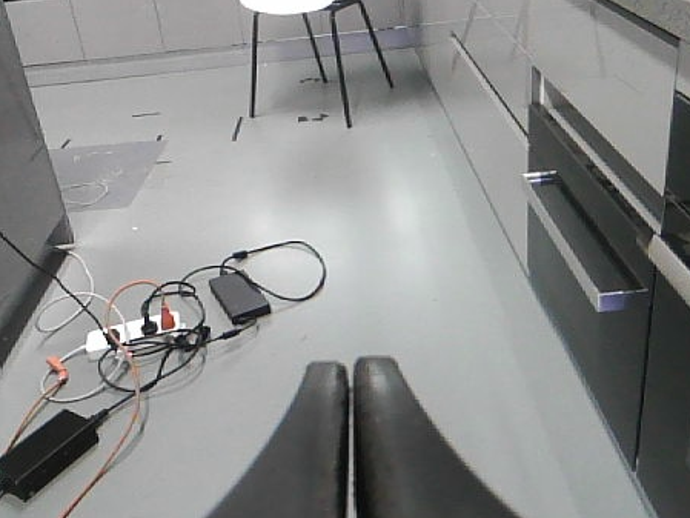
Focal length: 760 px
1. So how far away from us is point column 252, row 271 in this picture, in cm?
200.2 cm
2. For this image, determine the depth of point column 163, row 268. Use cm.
205.2 cm
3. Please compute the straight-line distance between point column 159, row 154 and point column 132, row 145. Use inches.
7.0 in
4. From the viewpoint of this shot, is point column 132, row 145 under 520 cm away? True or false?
True
